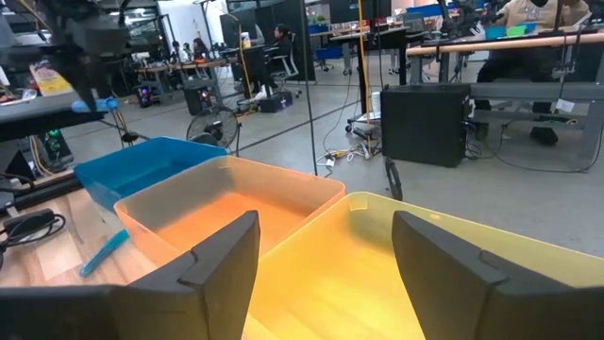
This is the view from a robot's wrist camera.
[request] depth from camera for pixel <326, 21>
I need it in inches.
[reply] The depth of pixel <326, 21> is 200.1 in.
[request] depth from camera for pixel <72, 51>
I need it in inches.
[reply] The depth of pixel <72, 51> is 16.1 in.
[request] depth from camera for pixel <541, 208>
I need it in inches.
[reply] The depth of pixel <541, 208> is 67.4 in.
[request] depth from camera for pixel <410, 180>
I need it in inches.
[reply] The depth of pixel <410, 180> is 86.9 in.
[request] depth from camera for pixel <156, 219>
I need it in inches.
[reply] The depth of pixel <156, 219> is 17.5 in.
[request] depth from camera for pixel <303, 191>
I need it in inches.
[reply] The depth of pixel <303, 191> is 15.6 in.
